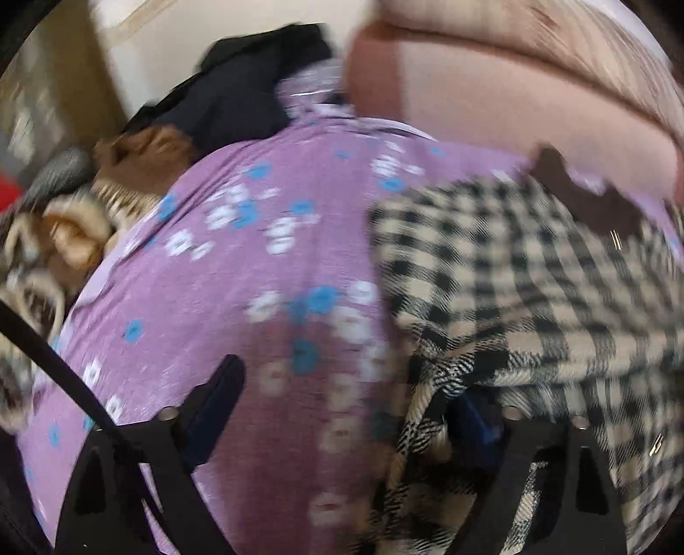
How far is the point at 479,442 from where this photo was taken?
64 millimetres

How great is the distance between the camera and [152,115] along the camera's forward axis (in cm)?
37.9

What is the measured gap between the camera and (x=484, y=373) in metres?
0.091

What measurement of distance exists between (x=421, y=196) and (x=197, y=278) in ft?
0.673

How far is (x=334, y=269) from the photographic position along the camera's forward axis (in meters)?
0.194

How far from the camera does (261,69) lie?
0.371 m

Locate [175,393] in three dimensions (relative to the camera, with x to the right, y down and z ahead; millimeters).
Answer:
(-113, 78, 141)

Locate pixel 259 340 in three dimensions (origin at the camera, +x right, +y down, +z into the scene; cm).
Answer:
(-5.4, 4.1, 16.3)

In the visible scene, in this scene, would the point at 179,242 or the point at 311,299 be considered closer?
the point at 311,299

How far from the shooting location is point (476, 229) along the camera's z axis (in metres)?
0.180

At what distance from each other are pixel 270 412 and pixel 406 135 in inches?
15.73

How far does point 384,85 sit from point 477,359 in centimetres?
41.4

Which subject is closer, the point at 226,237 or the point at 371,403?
the point at 371,403

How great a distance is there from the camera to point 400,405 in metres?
0.125

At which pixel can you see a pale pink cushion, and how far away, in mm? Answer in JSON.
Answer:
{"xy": [494, 100], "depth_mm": 287}

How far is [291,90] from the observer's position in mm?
415

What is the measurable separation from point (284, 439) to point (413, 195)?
0.672 ft

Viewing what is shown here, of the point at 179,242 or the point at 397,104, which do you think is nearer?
the point at 179,242
